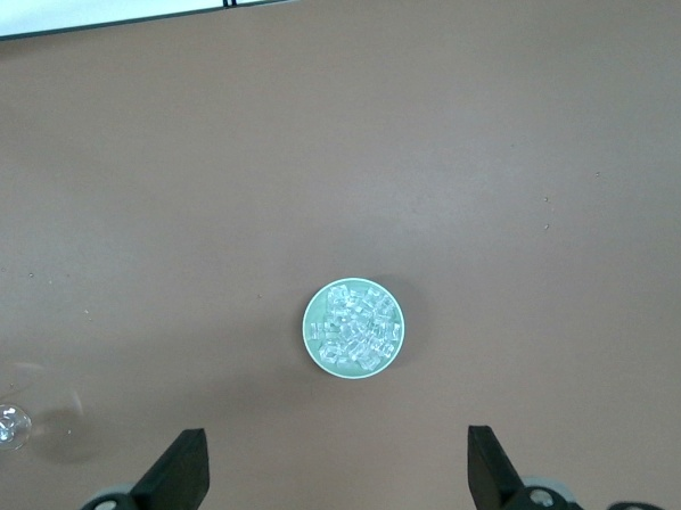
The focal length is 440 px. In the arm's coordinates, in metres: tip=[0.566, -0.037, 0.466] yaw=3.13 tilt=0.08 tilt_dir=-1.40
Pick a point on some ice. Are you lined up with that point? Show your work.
Ice: pixel (355, 327)
Where the gripper would land: (360, 307)
Error right in the picture ≈ -0.007 m
Error up in the picture ≈ -0.027 m
Picture right, in the arm's axes = (cos(yaw), sin(yaw)) = (cos(3.13), sin(3.13)) = (-1.000, 0.012)
Picture up, in the arm's axes = (-sin(yaw), cos(yaw)) = (-0.012, -1.000)
Move = error right × picture right + error up × picture up = -0.007 × (-1.000, 0.012) + (-0.027) × (-0.012, -1.000) = (0.007, 0.027) m
Target = tip + move = (0.566, -0.037) + (0.007, 0.027) = (0.573, -0.010) m
Length of the move = √(0.007² + 0.027²) = 0.028 m
Lined up (within 0.02 m)? 0.028 ≥ 0.02, so no
